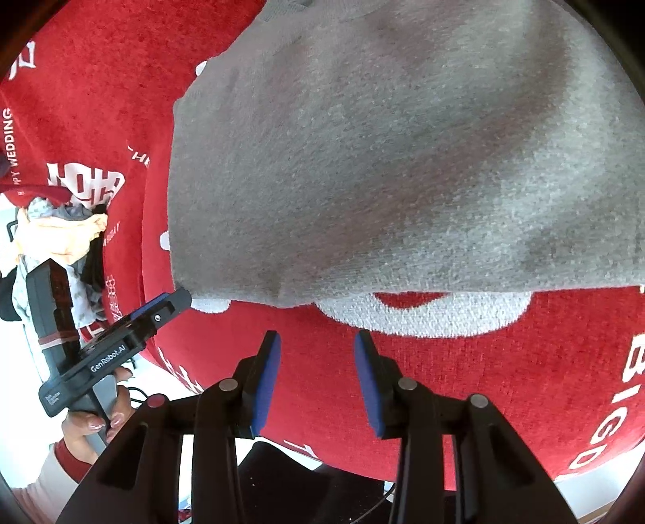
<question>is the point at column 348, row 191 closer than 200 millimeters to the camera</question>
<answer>Yes</answer>
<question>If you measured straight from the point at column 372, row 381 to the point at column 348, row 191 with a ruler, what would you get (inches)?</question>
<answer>3.3 inches</answer>
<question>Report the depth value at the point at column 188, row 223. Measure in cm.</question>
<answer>18.1 centimeters</answer>
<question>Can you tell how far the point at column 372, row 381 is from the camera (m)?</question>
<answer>0.083 meters</answer>
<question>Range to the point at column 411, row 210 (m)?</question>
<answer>0.097 meters</answer>
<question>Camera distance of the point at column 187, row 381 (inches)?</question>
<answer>12.4 inches</answer>
